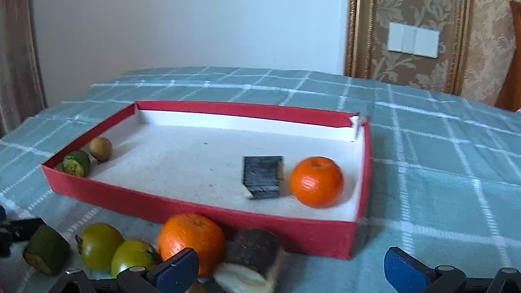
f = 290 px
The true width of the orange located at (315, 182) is 4.3 centimetres.
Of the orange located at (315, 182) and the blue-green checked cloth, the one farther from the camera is the blue-green checked cloth.
